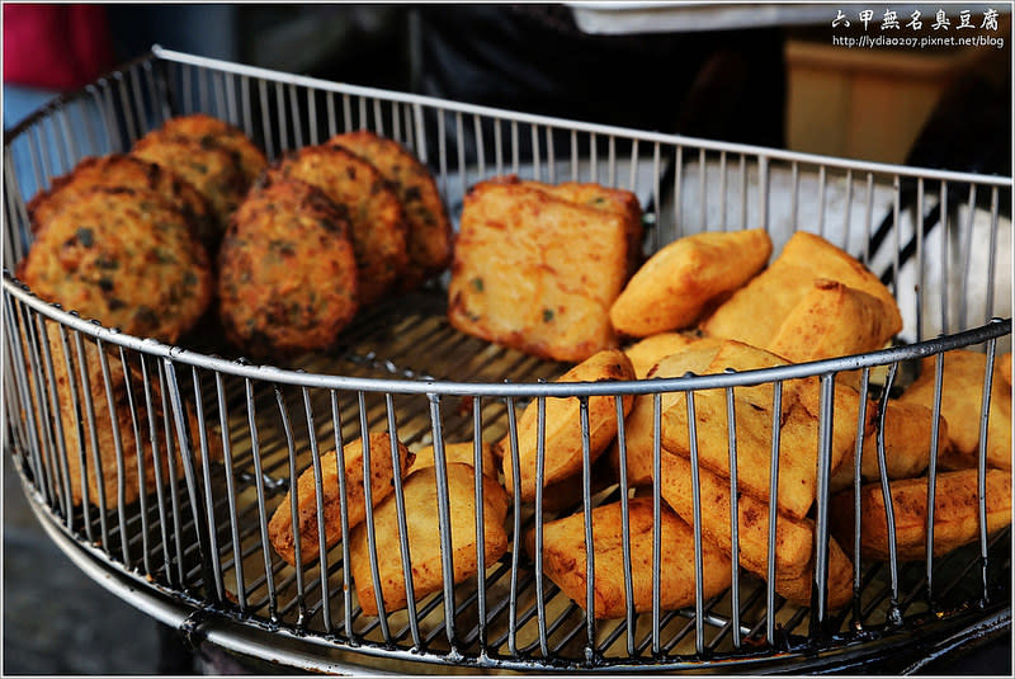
I'm curious how long the fried stinky tofu near [612, 559] is. In inches, please. Say it as you would aloud. -> three inches
the depth at the round fried patty near [123, 262]? In inches, please. Say it as you would aloud. -> twenty-four inches
What's the camera's distance to the fried stinky tofu near [612, 559]? In inches, please. Say it as you would aloud. -> twenty inches
Tell me how wide the crispy hash brown square near [537, 272] is. In inches, please. Say it as you would aloud. -> three inches
I need the width of the round fried patty near [123, 262]. In inches, please. Say it as you would aloud. -> three inches
How much distance lies between the round fried patty near [123, 262] and the crispy hash brown square near [537, 272], point to point? In inches, please. Say it as you would aloud. -> seven inches
